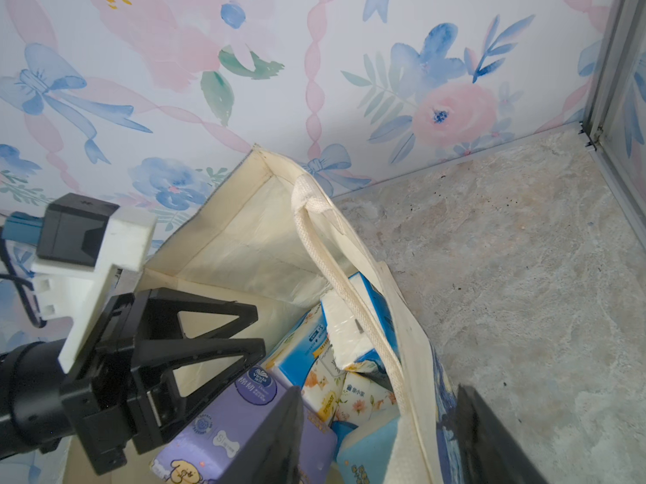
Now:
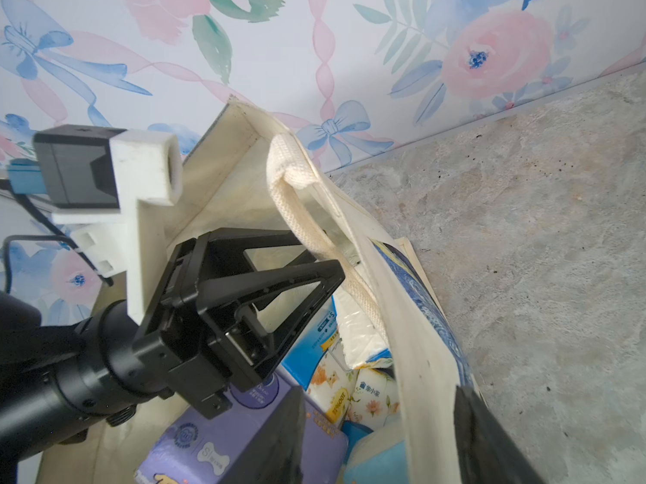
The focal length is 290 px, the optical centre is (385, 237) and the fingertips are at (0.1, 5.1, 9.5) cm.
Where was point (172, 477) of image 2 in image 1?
[189, 461]
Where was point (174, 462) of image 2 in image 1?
[193, 446]
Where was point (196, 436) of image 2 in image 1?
[211, 424]
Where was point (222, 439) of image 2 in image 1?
[231, 429]
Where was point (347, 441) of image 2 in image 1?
[336, 438]
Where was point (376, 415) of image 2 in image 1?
[361, 413]
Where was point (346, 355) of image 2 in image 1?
[336, 358]
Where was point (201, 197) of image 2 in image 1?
[221, 221]
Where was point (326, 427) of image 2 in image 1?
[318, 424]
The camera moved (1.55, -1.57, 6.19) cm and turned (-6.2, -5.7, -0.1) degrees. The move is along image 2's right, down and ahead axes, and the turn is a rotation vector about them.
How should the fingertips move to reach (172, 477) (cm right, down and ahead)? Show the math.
In image 1: (189, 461)
Lens distortion: small
With the camera's turn undone = (189, 461) rotated by (6.2, 5.7, 0.1) degrees = (240, 404)
Disparity in y = 404 - 477 = -73 px
Pixels from centre = 404 - 237 = 167 px
Depth = (focal length * move down - pixels from centre * move ahead) / disparity = (290 * (-1.57) - 167 * 6.19) / (-73) = (-455.3 - 1033.73) / (-73) = -1489.03 / (-73) = 20.4 cm
Right of the camera ≈ -15.0 cm
Down from the camera ≈ 15.9 cm
Offset = (right, down, depth) - fingertips = (-15.0, 15.9, 20.4) - (0.1, 5.1, 9.5) = (-15.1, 10.8, 10.9) cm
Would closing now pinch that exact spot? no
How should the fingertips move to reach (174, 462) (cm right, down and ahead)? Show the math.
In image 1: (193, 446)
Lens distortion: small
With the camera's turn undone = (193, 446) rotated by (6.2, 5.7, 0.1) degrees = (242, 392)
Disparity in y = 392 - 462 = -70 px
Pixels from centre = 392 - 237 = 155 px
Depth = (focal length * move down - pixels from centre * move ahead) / disparity = (290 * (-1.57) - 155 * 6.19) / (-70) = (-455.3 - 959.45) / (-70) = -1414.75 / (-70) = 20.2 cm
Right of the camera ≈ -14.7 cm
Down from the camera ≈ 14.7 cm
Offset = (right, down, depth) - fingertips = (-14.7, 14.7, 20.2) - (0.1, 5.1, 9.5) = (-14.8, 9.6, 10.7) cm
Would closing now pinch that exact spot? no
